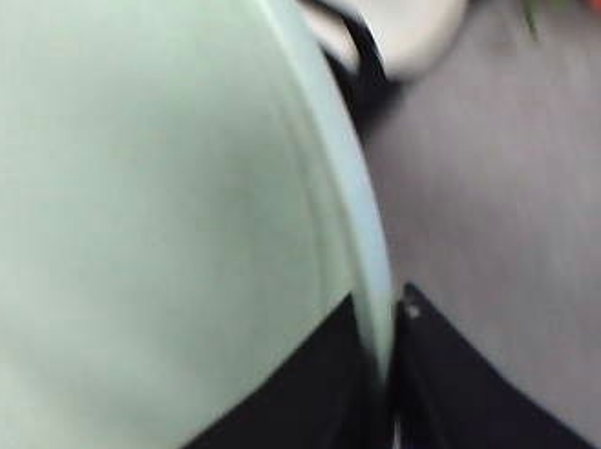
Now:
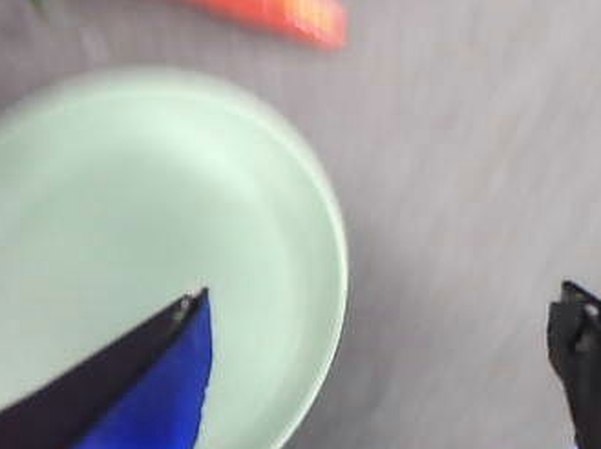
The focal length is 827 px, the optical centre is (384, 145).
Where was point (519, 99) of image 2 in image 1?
out of view
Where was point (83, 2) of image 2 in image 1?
[564, 26]
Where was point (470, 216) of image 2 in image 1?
out of view
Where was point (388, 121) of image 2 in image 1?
out of view
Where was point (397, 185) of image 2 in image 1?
out of view
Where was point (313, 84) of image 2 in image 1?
out of view
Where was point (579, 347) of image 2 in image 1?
on the gripper
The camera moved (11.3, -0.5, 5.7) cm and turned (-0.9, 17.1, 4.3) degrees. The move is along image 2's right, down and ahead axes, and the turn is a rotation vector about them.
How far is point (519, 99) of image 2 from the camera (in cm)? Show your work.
Same point in image 1: out of view, so can't triangulate
Estimated depth ≈ 41.0 cm
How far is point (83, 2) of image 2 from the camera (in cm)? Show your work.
Same point in image 1: (564, 26)
Lens distortion: small
Corrected for the turn = (564, 26) rotated by (0.9, -17.1, -4.3) degrees = (305, 11)
Parallax in x = 305 - 83 = 222 px
Pixels from centre = 305 - 384 = -79 px
Depth = (focal length × move right - pixels from centre × move ahead) / parallax = (827 × 11.3 - (-79) × 5.7) / 222 = (9345.1 - (-450.3)) / 222 = 9795.4 / 222 = 44.1 cm
